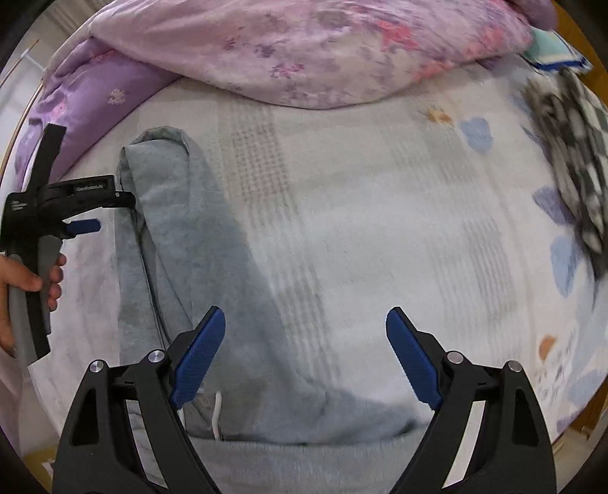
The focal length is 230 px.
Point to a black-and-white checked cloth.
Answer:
(573,159)

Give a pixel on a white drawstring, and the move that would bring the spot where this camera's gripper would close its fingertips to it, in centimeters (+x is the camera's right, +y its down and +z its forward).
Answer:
[217, 410], offset (-8.7, 11.5, 5.8)

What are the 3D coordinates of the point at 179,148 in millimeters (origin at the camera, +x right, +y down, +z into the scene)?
(-143, -125, 222)

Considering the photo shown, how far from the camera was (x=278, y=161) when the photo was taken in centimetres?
22.0

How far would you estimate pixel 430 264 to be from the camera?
0.650ft

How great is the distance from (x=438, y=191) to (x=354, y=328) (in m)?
0.159

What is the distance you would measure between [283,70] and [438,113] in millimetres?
194

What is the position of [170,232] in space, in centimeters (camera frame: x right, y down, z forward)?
(-13.5, -2.6, 21.1)

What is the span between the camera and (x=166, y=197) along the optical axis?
0.711ft

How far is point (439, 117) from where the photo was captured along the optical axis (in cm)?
21.5

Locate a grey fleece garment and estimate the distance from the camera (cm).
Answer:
(212, 266), 20.6 cm

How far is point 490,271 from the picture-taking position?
0.625ft

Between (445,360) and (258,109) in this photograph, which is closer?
(445,360)

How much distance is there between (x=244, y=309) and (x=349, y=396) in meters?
0.124

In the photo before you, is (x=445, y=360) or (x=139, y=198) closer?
(x=445, y=360)

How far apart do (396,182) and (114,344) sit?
367 mm

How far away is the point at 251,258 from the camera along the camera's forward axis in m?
0.208

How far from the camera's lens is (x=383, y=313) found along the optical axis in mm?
196

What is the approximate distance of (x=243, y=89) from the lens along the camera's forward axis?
0.225 metres

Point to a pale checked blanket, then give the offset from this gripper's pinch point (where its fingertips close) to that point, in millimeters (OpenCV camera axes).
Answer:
(342,228), offset (33, -63, 79)
